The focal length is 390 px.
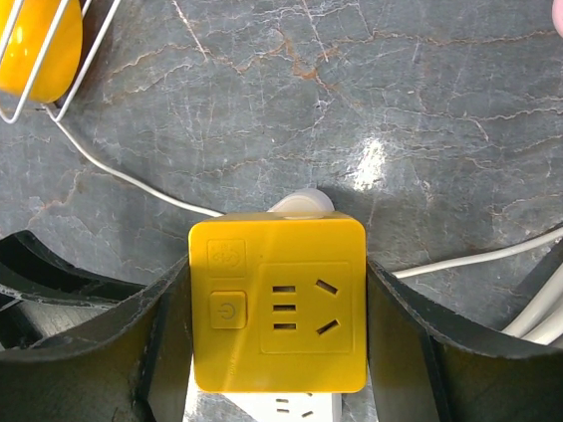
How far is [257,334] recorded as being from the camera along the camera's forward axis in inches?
5.02

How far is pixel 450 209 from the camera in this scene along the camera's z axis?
0.20 metres

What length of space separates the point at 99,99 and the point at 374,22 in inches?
9.19

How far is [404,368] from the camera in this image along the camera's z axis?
0.09 metres

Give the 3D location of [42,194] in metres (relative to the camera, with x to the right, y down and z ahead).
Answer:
(-0.235, -0.016, 0.383)

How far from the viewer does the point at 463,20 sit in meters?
0.19

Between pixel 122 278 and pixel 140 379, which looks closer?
pixel 140 379

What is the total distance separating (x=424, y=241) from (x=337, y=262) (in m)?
0.10

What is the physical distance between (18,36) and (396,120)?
26.3 cm

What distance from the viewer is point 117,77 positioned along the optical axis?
0.31 m

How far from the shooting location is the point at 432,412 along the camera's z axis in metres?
0.07

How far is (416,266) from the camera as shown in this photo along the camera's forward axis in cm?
21.2

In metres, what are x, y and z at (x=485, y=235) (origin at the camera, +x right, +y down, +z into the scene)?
(0.102, 0.012, 0.193)

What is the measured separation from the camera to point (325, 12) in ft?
0.73

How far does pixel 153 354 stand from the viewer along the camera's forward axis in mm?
93

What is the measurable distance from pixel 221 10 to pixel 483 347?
256 millimetres

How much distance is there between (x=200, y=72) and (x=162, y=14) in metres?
0.06

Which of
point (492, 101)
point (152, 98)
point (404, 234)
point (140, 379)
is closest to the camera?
point (140, 379)

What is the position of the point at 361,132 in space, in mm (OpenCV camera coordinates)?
(45, -44, 219)

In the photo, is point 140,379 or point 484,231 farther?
point 484,231

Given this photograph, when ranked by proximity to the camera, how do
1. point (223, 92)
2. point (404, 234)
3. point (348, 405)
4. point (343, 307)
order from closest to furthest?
point (343, 307)
point (404, 234)
point (348, 405)
point (223, 92)

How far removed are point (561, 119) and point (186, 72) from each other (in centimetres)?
22.7
